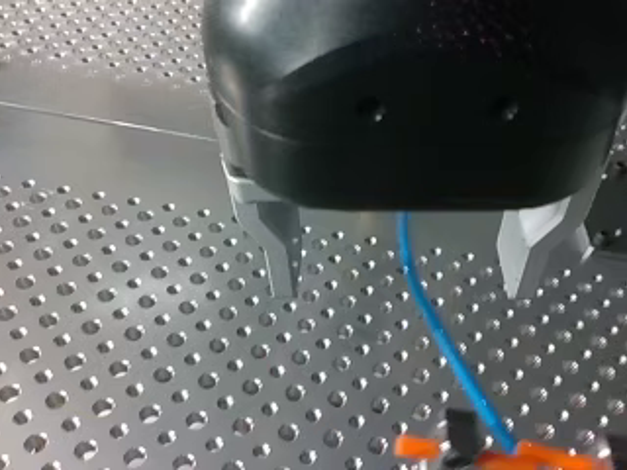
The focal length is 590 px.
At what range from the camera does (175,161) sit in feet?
1.27

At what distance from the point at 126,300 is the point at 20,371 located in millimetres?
56

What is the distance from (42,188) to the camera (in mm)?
356

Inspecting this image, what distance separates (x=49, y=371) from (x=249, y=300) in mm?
97

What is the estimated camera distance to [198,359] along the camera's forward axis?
0.29m

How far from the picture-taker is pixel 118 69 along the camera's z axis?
0.45 meters

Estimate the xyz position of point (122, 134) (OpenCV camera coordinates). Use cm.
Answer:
(-12.3, -6.5, 40.1)

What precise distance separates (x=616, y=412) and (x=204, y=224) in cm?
24.3

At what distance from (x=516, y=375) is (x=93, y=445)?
202 millimetres

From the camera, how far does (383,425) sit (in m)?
0.27

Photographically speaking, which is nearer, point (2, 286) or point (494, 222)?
point (2, 286)

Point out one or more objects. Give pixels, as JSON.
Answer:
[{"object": "blue cable", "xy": [437, 333]}, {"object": "orange-tabbed fork clip", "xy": [486, 455]}]

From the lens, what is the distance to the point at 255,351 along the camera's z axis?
11.56 inches

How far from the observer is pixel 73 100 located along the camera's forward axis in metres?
0.42

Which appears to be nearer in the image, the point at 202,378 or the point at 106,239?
the point at 202,378

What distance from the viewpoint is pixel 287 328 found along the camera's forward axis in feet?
0.99

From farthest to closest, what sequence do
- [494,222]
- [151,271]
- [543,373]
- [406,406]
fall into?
[494,222] > [151,271] > [543,373] > [406,406]

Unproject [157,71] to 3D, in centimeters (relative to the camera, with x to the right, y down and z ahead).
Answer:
(-11.5, -12.1, 45.8)
